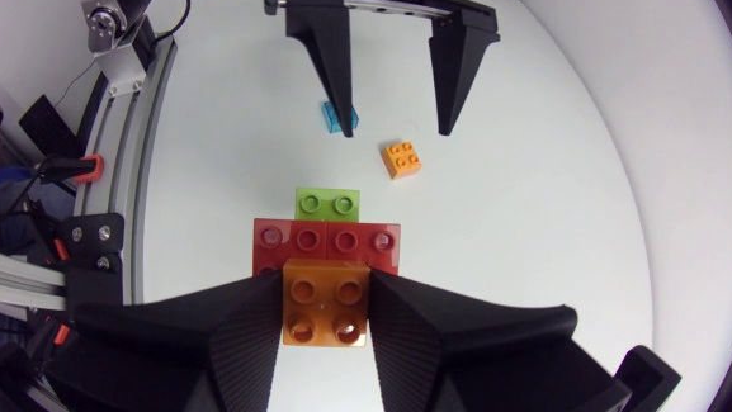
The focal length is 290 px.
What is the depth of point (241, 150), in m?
0.30
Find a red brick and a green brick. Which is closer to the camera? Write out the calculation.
Red brick: pixel (320, 244), depth ≈ 12.2 cm
Green brick: pixel (326, 203), depth ≈ 14.4 cm
Compare the depths: 12.2 < 14.4
Closer to the camera: red brick
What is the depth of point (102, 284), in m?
0.17
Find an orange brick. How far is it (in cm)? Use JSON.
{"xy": [326, 311], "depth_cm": 10.1}
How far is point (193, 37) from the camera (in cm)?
36.2
